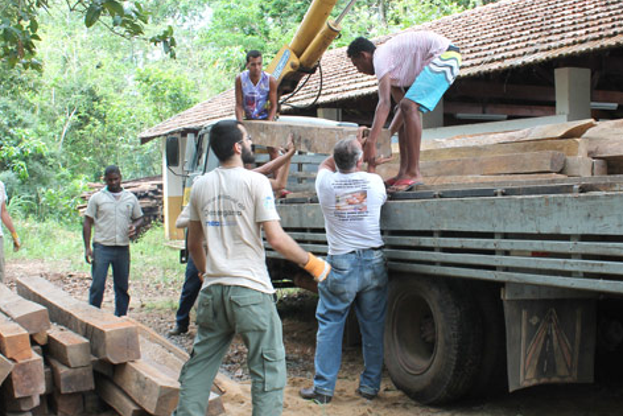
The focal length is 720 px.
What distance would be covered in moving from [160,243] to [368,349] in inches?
506

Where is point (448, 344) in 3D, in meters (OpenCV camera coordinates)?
(0.93, 0.92, 4.87)

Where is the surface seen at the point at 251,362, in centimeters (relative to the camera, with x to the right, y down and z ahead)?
(-33, 84, 397)

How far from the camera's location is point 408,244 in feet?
17.0

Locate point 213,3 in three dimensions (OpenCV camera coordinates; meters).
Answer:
(-4.40, -9.20, 32.75)

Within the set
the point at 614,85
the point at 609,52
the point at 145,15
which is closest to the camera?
the point at 145,15

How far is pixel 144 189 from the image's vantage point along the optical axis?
2085 cm

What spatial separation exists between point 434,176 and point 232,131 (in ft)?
7.73

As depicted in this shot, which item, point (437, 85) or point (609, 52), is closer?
point (437, 85)

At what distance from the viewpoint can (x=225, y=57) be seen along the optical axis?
90.6 feet

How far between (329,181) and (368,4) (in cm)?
2810

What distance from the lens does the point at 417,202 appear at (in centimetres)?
509

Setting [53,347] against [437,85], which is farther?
[437,85]

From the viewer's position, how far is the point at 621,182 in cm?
388

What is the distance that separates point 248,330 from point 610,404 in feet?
9.64

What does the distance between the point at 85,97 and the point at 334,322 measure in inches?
907

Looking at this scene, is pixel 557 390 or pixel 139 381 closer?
pixel 139 381

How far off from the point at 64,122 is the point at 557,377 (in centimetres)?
2382

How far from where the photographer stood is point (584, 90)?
1051cm

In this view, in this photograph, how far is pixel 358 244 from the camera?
17.0 ft

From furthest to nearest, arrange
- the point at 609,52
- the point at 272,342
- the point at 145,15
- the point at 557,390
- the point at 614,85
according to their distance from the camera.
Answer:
the point at 614,85 → the point at 609,52 → the point at 557,390 → the point at 145,15 → the point at 272,342

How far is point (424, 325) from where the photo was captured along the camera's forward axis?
5399 millimetres

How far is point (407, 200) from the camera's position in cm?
539
